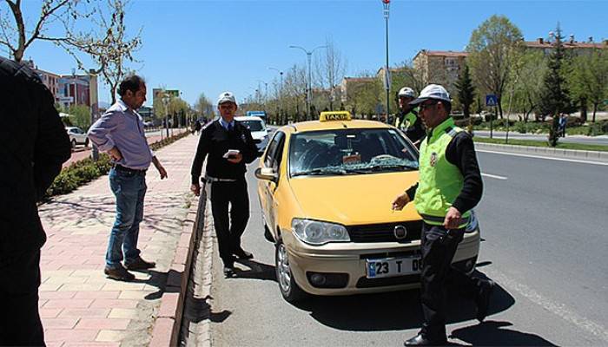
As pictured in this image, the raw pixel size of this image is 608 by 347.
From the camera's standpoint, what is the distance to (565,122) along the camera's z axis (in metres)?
34.6

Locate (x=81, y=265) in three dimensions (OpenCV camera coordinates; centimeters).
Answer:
(-233, 97, 556)

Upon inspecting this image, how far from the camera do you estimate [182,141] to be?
40531 millimetres

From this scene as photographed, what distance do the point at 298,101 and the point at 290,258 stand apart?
64121 millimetres

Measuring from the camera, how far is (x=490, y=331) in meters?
3.99

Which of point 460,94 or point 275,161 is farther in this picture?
point 460,94

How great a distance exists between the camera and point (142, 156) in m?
5.13

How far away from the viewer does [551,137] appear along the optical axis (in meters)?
22.9

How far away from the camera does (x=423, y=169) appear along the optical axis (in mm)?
3736

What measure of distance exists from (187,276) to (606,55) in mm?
53334

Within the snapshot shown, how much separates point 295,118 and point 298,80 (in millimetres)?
9537

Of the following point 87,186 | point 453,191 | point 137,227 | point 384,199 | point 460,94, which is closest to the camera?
point 453,191

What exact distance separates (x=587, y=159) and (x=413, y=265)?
16525 millimetres

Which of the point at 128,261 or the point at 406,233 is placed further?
the point at 128,261

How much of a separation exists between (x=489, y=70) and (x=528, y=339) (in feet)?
231

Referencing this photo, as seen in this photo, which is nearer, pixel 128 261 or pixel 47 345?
pixel 47 345

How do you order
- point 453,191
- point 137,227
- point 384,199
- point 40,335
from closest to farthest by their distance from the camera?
point 40,335
point 453,191
point 384,199
point 137,227

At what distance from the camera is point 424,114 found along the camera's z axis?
12.1 ft

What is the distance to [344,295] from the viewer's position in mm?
4531

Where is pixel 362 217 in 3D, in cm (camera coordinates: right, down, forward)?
(46, 35, 420)

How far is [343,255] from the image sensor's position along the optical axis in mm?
4082

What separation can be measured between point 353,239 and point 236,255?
2.46 metres

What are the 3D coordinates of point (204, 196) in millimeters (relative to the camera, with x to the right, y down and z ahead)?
(-2194, 508, 11711)
